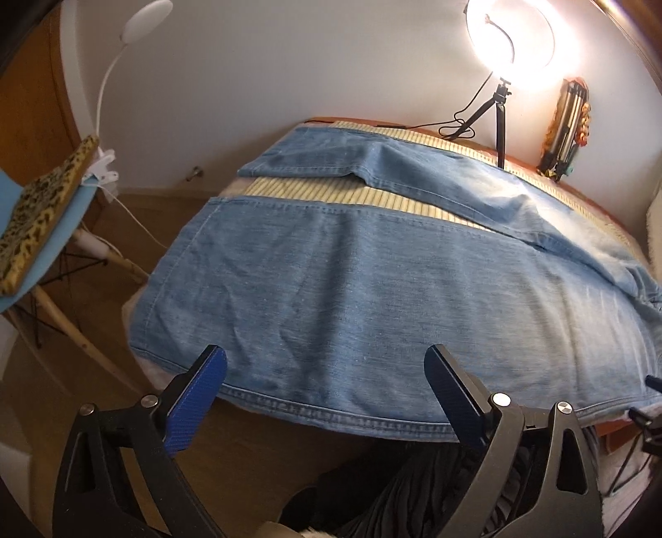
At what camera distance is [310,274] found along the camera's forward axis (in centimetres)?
22.3

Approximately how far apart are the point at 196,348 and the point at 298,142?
0.391 metres

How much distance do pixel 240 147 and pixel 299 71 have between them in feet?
1.043

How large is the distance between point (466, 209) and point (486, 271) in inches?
3.82

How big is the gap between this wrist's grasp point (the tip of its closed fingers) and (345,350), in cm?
5.1

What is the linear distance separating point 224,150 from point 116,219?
69.3 cm

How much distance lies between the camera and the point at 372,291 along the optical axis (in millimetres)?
208

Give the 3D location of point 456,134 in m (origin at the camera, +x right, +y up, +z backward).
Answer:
(0.293, 0.318, -0.460)

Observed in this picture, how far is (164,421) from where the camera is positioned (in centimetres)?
5.5

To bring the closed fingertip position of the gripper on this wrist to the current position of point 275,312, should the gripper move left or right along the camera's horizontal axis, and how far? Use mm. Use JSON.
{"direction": "left", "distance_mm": 41}

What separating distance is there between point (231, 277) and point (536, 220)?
0.386m

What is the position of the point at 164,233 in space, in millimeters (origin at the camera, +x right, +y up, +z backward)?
(-603, 153, -797)

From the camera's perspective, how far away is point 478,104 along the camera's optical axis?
0.430 m

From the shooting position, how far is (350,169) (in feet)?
1.013

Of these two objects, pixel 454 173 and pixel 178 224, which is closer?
pixel 454 173

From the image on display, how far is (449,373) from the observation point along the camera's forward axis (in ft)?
0.269

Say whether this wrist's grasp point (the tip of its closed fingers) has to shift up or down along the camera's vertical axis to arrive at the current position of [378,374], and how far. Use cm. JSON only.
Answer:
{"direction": "down", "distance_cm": 3.5}

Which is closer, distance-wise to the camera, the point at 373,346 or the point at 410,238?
the point at 373,346

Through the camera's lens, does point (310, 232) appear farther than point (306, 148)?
No

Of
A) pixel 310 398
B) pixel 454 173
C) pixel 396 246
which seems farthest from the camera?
pixel 454 173

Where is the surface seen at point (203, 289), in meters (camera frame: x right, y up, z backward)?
(-0.114, -0.014, -0.215)

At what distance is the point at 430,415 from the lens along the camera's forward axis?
0.142m

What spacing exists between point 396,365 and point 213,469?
1.579 feet

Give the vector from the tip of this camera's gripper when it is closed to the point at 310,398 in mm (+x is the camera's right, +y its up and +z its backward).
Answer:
(-10, -47, -24)

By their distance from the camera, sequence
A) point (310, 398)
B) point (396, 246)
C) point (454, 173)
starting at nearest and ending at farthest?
point (310, 398) → point (396, 246) → point (454, 173)

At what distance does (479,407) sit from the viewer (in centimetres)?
6.1

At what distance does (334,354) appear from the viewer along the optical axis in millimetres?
173
